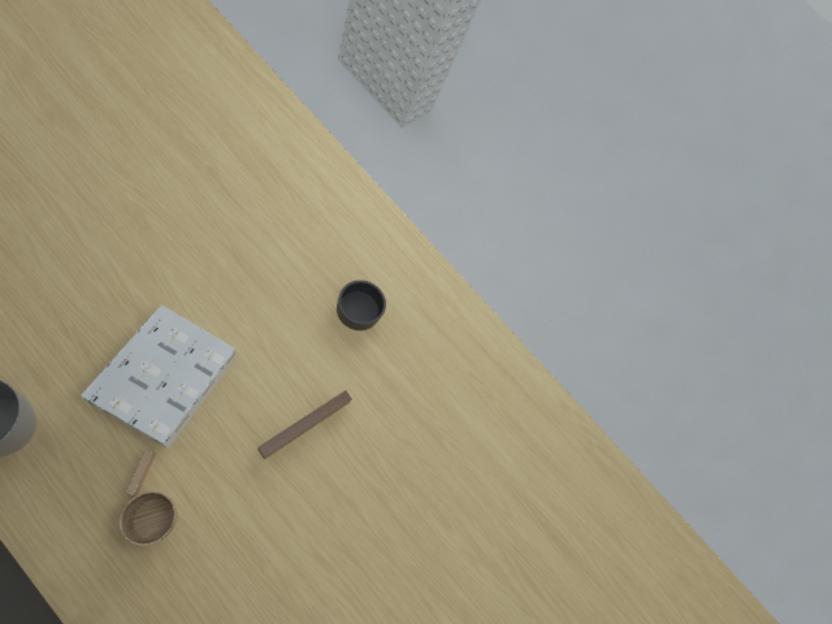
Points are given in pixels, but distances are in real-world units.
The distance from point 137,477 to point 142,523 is 6.0 cm.
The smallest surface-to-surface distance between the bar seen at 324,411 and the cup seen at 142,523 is 12.1 cm.
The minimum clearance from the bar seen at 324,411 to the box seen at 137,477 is 13.2 cm.
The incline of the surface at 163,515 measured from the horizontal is 0 degrees.
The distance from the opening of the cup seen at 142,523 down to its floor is 5.1 cm.
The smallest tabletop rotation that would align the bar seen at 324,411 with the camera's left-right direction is 37 degrees.
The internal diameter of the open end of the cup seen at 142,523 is 5.7 cm.
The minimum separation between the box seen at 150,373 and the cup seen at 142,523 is 5.9 cm.
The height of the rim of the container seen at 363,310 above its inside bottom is 3.2 cm.
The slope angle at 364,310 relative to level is 0 degrees.
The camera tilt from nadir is 29 degrees.
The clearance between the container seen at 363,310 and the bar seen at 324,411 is 10.8 cm.
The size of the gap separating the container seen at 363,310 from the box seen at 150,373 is 17.2 cm.
